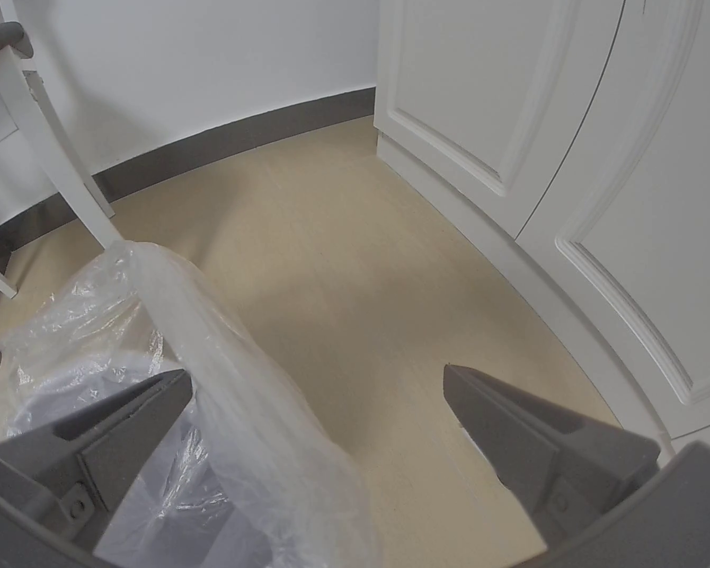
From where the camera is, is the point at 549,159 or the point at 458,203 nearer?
the point at 549,159

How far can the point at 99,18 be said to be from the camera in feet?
0.714

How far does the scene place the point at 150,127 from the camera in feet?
1.504

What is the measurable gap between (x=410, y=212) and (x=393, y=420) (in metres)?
0.383

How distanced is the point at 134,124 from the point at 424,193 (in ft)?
2.244

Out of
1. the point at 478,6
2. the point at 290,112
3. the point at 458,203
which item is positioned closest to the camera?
the point at 478,6

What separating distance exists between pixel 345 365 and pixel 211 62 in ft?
2.193

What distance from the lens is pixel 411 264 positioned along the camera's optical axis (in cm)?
48.6

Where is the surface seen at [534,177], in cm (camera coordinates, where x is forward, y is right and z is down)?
(32.5, 24.9, -13.2)

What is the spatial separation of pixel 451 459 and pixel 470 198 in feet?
1.289

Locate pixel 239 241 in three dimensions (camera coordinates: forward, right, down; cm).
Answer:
(48.7, -21.9, -7.7)

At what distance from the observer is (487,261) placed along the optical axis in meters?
0.496

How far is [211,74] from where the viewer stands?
1.478 ft

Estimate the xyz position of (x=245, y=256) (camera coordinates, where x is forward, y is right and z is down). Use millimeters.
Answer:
(471, -197, -47)

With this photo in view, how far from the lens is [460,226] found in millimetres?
523

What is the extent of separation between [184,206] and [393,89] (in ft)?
1.703

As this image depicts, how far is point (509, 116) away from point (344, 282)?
13.75 inches

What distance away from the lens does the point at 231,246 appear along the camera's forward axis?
479 millimetres

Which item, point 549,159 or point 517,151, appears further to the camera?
point 517,151

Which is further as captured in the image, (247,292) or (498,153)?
(247,292)

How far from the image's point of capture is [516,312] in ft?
1.461

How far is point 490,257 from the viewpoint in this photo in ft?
1.596

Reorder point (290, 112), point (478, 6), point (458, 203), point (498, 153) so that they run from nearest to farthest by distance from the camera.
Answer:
1. point (478, 6)
2. point (498, 153)
3. point (458, 203)
4. point (290, 112)
